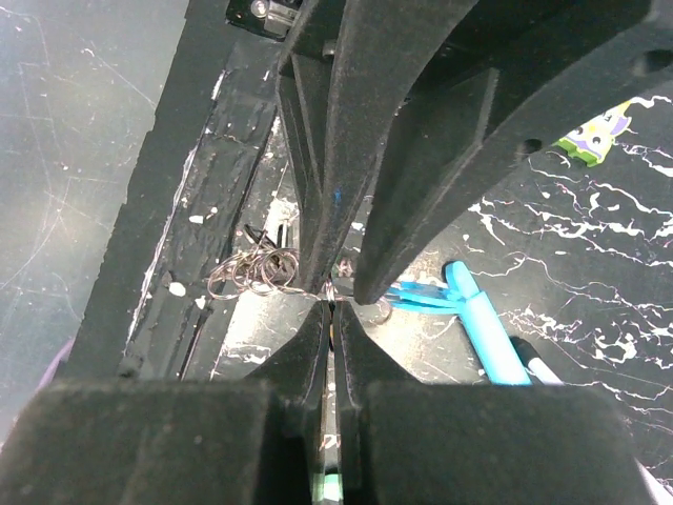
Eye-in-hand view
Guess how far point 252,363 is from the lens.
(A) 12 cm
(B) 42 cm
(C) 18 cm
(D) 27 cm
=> B
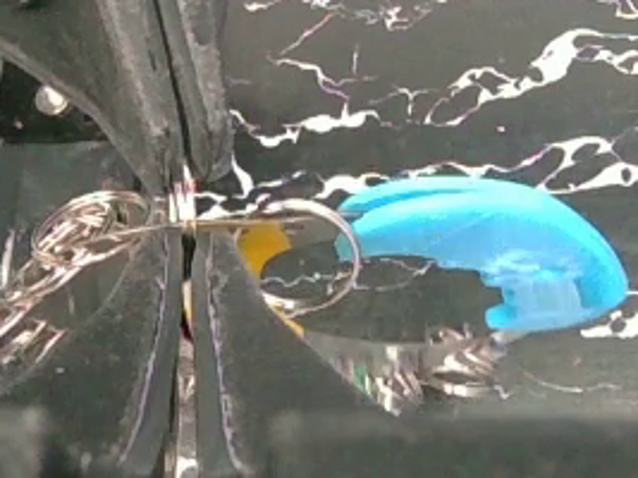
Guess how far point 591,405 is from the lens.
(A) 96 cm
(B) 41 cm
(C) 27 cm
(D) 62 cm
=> B
